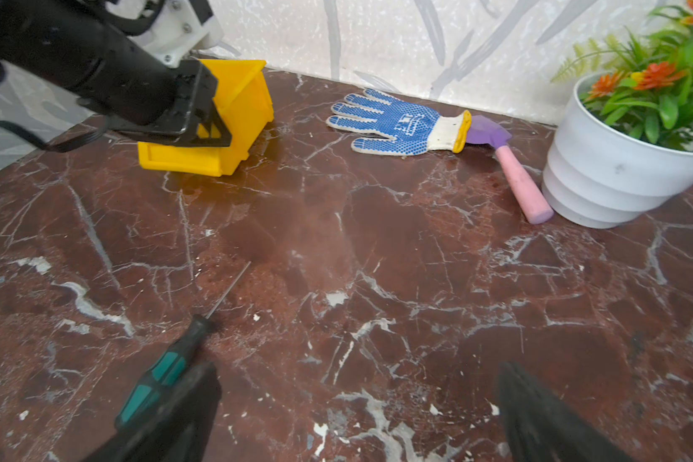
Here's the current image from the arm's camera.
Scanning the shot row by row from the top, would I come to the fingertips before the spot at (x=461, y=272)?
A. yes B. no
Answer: B
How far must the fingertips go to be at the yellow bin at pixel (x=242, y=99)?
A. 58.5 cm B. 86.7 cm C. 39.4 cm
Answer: C
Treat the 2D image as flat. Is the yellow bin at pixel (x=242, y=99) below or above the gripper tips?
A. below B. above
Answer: B
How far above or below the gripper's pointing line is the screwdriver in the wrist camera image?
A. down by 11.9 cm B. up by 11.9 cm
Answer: A
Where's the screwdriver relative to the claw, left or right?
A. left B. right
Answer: A
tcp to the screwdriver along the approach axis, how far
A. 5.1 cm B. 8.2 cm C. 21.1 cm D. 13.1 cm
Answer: B
